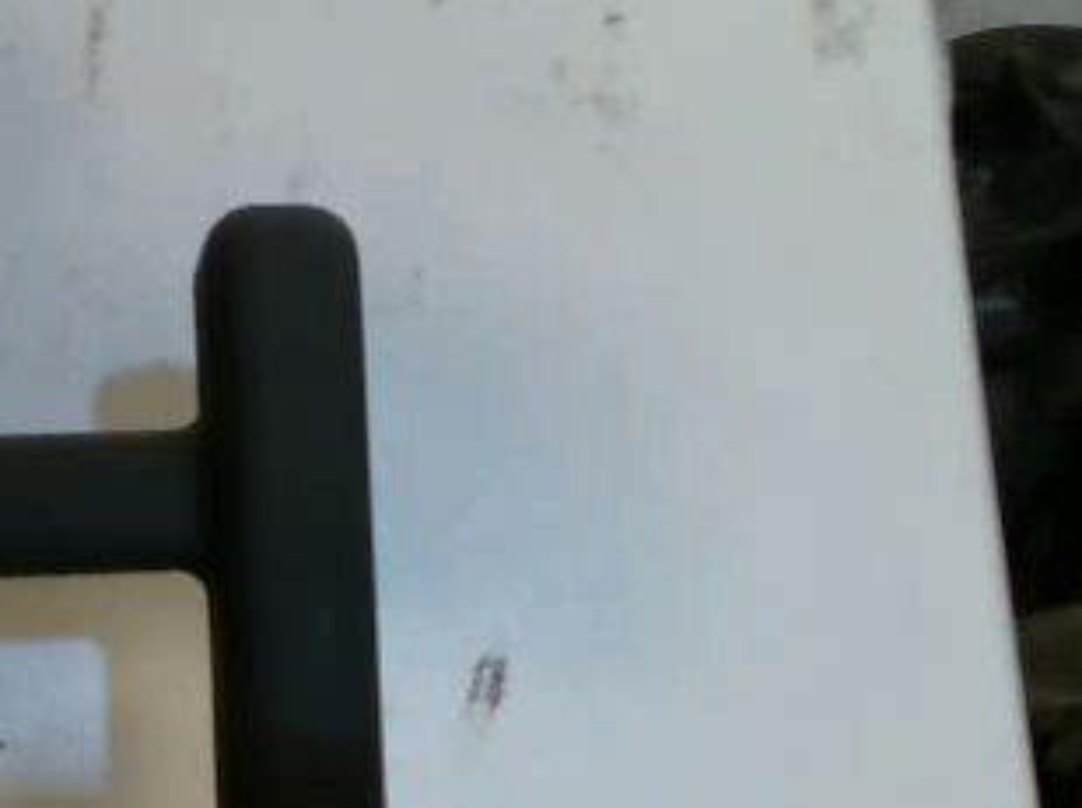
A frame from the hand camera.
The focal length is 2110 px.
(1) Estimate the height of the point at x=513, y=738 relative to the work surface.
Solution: 0.000 m
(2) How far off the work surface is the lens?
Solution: 0.267 m
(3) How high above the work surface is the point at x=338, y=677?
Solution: 0.073 m
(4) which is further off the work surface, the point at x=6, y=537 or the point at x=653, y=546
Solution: The point at x=6, y=537
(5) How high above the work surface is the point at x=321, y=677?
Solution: 0.074 m
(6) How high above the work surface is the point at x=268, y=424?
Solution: 0.073 m
